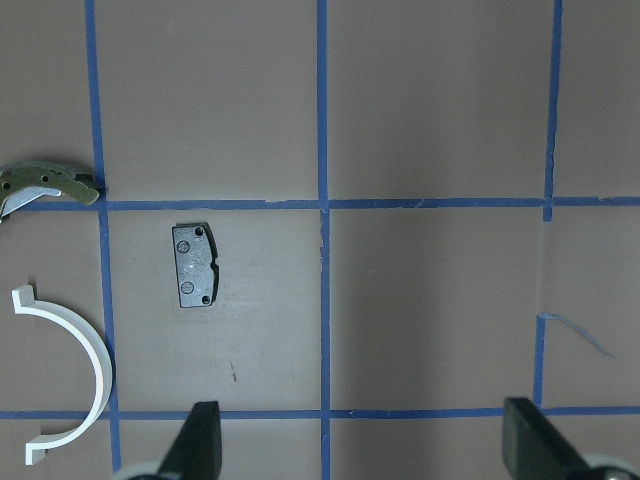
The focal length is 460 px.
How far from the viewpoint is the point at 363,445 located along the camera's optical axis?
533 mm

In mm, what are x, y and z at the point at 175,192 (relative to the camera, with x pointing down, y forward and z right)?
(-53, 500, -158)

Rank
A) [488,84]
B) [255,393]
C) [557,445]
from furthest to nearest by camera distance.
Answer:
[255,393] → [488,84] → [557,445]

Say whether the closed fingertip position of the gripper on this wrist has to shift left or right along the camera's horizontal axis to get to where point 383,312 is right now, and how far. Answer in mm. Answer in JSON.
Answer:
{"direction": "right", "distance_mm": 55}

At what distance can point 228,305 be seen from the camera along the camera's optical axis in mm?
514

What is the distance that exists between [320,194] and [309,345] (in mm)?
169

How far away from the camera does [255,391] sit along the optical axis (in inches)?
20.69

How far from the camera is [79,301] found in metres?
0.514

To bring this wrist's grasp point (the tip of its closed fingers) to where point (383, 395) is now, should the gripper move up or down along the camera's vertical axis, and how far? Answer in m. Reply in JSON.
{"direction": "down", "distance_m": 0.117}

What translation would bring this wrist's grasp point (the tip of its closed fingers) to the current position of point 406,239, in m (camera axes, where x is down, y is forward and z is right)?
(-0.060, 0.345, 0.079)

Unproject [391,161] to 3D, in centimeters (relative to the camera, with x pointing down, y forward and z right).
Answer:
(-8.6, 49.6, 7.4)

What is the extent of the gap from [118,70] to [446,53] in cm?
34.3

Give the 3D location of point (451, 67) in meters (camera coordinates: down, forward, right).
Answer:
(-0.182, 0.484, 0.135)

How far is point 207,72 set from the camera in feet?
1.591

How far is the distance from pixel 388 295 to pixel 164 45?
0.356m

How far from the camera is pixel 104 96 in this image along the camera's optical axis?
1.599 feet

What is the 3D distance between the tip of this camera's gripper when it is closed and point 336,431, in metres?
0.404

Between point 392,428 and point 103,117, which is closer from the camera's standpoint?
point 103,117

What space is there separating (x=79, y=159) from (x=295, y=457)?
0.409 metres

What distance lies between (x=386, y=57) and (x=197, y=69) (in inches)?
7.78

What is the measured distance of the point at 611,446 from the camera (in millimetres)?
533

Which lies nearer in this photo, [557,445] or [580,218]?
[557,445]

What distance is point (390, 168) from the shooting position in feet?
1.629

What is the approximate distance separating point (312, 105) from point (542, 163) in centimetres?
25.3

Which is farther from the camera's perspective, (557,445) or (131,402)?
(131,402)

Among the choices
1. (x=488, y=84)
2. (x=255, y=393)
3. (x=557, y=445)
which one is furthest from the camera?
(x=255, y=393)

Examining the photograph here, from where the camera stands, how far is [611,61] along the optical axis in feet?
1.586
